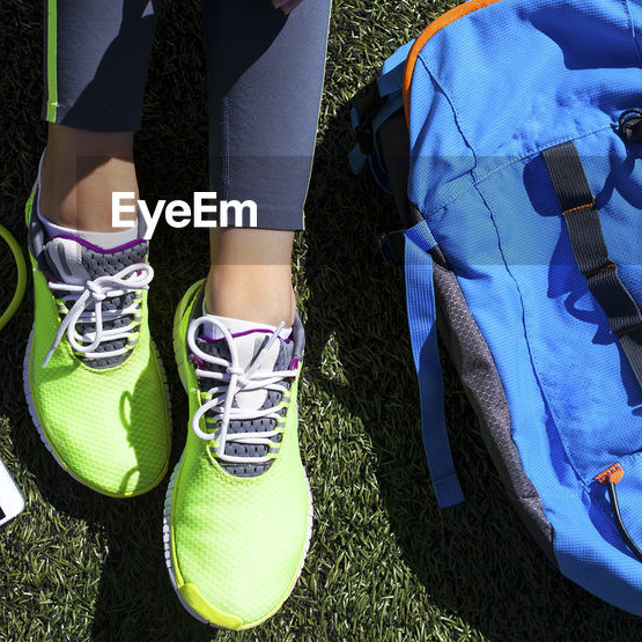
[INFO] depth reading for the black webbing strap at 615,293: 68 cm
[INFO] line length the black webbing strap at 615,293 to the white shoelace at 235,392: 26 cm
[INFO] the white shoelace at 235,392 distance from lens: 66 cm
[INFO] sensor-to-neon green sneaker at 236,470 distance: 67 cm
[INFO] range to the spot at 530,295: 69 cm
